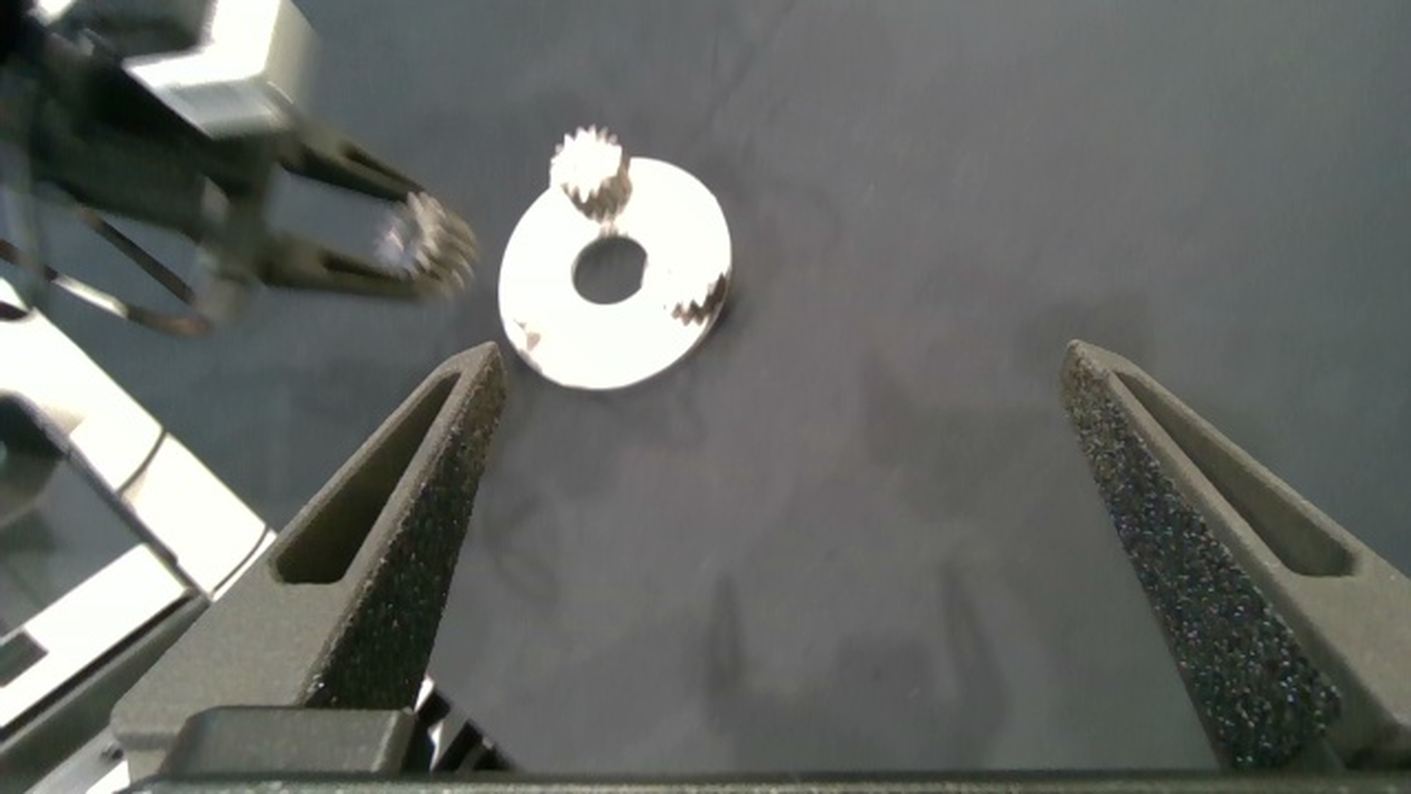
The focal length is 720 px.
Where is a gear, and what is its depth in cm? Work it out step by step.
Pixel: (589, 157)
Edges: (565, 141), (624, 200)
Span in the image = √((624 − 565)² + (200 − 141)²) = 83 px
True span ≈ 4.6 cm
Distance = focal length × true span / span in the image = 720 × 4.6 / 83 = 39.9 cm
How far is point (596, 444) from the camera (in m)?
0.39
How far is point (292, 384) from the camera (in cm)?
44.7
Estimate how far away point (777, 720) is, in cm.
33.4
